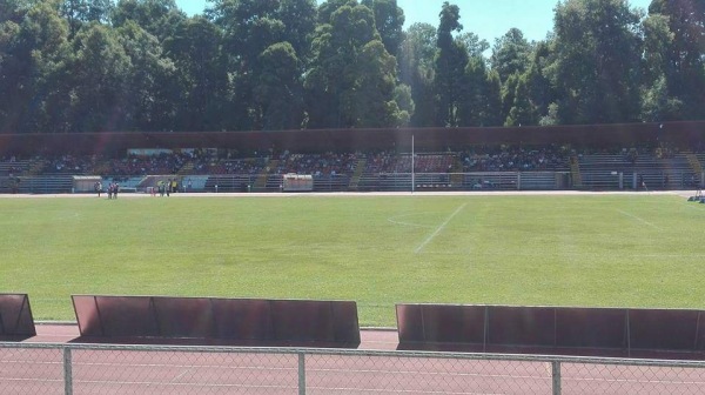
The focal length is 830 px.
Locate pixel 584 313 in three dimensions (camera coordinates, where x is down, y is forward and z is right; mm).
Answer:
(1969, 14086, 3949)

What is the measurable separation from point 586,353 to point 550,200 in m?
42.9

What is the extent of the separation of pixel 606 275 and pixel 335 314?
10.4m

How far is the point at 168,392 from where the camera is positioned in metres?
11.1

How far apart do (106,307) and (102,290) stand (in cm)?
554

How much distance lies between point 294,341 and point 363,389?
159 inches

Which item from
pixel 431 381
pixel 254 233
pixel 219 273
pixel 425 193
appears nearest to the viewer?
pixel 431 381

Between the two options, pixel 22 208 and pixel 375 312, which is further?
pixel 22 208

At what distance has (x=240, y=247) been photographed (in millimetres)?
29922

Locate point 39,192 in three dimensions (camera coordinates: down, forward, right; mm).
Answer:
(-503, 78688, -29765)

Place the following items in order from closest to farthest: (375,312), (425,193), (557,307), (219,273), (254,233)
(557,307), (375,312), (219,273), (254,233), (425,193)

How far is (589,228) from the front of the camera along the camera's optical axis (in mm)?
34906

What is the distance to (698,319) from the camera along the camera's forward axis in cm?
1379

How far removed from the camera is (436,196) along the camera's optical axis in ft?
205

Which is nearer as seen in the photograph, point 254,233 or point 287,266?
point 287,266

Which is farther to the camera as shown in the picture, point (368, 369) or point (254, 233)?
point (254, 233)

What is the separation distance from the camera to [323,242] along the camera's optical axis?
30.9m

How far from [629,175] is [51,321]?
6477cm

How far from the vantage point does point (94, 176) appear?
259 feet

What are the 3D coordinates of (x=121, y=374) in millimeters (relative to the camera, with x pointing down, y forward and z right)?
(2617, 12250, -3417)

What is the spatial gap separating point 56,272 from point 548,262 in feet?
47.9

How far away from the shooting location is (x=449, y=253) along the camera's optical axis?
2736cm

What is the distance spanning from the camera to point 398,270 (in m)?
23.8
